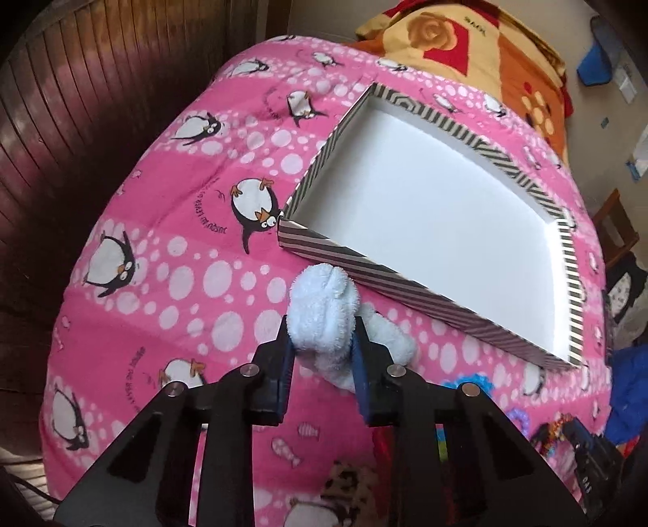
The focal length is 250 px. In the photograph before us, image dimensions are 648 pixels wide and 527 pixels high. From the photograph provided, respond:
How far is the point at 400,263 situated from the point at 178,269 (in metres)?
0.15

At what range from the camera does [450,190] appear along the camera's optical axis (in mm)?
222

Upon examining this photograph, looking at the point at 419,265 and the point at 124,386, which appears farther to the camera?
the point at 419,265

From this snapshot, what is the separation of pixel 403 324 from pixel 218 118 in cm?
23.9

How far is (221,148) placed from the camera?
184mm

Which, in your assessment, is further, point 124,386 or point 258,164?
point 258,164

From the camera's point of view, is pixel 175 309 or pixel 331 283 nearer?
pixel 331 283

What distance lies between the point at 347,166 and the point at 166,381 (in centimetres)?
21.3

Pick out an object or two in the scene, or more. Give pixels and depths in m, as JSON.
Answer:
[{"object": "pale blue fluffy scrunchie", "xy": [324, 314], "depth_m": 0.106}]

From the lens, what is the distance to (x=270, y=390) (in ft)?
0.24

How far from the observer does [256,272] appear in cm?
15.7

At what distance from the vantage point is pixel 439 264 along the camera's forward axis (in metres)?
0.18

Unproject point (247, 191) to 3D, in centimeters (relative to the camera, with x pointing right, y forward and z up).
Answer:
(-5.5, 17.6, 5.6)

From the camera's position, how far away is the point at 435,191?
21.6 cm

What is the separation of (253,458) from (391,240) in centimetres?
17.8

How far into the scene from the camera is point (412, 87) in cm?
28.2

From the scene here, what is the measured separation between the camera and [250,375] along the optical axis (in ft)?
0.25

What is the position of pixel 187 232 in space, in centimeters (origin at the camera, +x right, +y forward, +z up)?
(-9.1, 15.4, 2.3)
